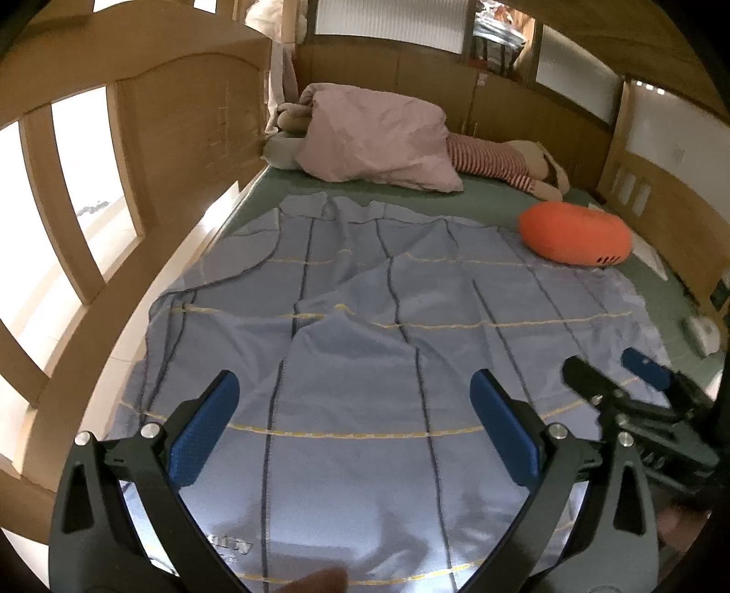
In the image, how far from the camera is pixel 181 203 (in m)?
0.40

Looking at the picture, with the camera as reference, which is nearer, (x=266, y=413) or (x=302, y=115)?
(x=266, y=413)

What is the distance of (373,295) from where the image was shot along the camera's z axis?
38.7 centimetres

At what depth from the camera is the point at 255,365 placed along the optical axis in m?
0.30

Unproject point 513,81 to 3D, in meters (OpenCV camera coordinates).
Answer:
(0.794, -1.056, 0.920)

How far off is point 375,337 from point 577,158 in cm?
175.3

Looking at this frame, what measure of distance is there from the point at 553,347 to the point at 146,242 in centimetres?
63.2

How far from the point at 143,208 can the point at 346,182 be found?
0.54m

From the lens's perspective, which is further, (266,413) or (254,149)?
(254,149)

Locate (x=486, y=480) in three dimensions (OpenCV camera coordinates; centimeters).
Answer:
(13.6, 19.1, 21.9)

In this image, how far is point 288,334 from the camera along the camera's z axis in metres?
0.34

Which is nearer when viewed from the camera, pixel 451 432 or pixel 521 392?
pixel 451 432

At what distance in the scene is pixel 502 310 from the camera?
40.5cm

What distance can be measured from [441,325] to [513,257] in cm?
29.5

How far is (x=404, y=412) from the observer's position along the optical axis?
0.28 metres

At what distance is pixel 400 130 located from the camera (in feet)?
2.39

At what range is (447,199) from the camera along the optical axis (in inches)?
27.88

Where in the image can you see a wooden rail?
(91, 191)
